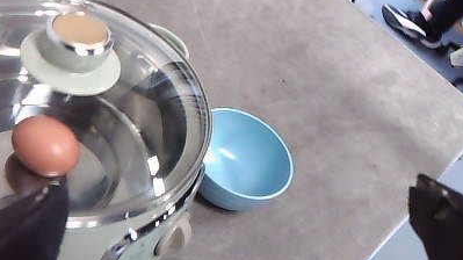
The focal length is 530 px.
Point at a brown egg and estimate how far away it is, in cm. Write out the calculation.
Location: (48, 147)
Opposite edges: (22, 122), (70, 169)
Apparent size = √((70 − 22)² + (169 − 122)²) = 67 px
Real size ≈ 5.3 cm
Distance = focal length × real size / apparent size = 530 × 5.3 / 67 = 41.9 cm
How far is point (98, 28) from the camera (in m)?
0.37
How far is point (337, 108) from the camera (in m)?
0.77
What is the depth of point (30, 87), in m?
0.47
